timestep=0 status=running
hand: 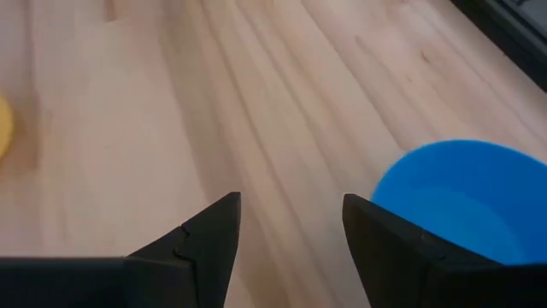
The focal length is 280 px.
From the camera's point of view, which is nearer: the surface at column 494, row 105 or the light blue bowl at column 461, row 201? light blue bowl at column 461, row 201
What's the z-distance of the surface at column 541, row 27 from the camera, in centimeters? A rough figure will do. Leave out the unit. 23
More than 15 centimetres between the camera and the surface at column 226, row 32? Yes.
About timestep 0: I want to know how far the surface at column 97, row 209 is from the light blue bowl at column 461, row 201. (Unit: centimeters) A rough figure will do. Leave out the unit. 25
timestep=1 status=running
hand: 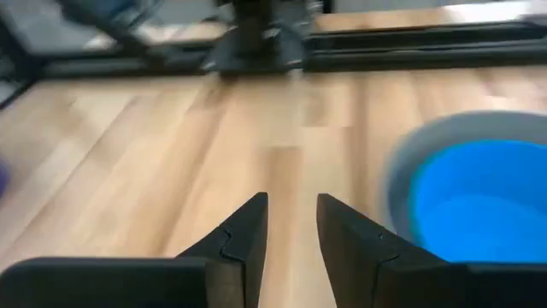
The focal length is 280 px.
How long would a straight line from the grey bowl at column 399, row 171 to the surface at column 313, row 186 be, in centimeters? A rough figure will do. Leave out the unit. 8
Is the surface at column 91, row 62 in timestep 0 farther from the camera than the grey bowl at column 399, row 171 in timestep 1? Yes.
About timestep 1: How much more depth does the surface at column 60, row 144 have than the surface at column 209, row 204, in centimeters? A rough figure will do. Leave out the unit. 8
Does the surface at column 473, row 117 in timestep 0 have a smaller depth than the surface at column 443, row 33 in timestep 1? Yes.
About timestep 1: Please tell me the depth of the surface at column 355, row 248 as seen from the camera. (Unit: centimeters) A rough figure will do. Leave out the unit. 7
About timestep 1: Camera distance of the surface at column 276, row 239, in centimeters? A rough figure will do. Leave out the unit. 21
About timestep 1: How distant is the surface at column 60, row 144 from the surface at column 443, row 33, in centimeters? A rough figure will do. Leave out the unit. 48
